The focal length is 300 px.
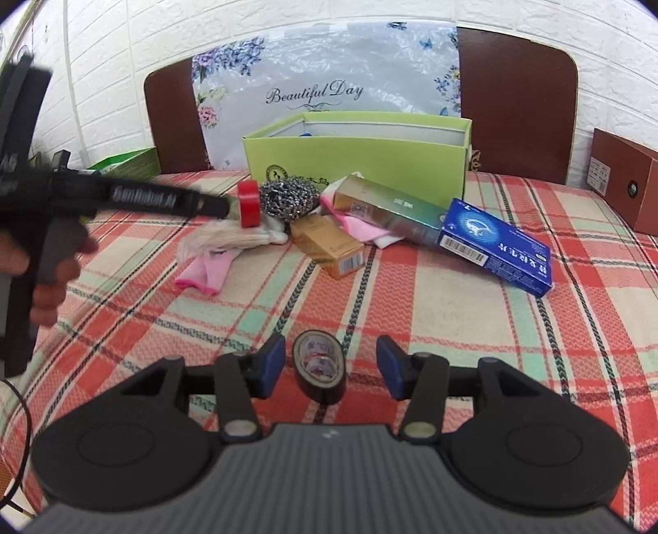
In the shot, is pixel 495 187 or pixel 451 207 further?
pixel 495 187

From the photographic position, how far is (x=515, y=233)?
9.57 inches

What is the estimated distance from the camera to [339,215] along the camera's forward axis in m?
0.296

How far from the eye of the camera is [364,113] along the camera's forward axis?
1.419 feet

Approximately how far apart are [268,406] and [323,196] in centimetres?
21.4

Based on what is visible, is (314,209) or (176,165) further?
(176,165)

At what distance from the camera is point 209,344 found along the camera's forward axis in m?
0.209

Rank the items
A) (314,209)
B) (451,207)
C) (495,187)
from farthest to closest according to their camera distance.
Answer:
(495,187) → (314,209) → (451,207)

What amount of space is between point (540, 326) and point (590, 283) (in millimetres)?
101

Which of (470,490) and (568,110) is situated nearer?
(470,490)

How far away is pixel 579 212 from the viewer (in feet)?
1.024

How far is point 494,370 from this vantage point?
79 millimetres

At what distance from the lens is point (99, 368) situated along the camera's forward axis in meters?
0.187

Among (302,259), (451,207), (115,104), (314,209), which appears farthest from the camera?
(115,104)

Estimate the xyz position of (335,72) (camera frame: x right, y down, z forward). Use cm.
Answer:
(1.0, -31.5, 42.6)

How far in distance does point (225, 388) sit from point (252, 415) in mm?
14

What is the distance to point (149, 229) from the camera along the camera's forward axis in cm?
38.3

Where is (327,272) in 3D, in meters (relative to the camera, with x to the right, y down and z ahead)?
(-0.002, 0.006, 0.269)

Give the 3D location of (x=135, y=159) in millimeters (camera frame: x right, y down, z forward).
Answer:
(-432, -237, 552)

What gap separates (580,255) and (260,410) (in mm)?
341

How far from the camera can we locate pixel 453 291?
235mm

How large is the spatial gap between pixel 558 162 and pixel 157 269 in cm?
61.7

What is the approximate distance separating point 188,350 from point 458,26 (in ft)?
1.801
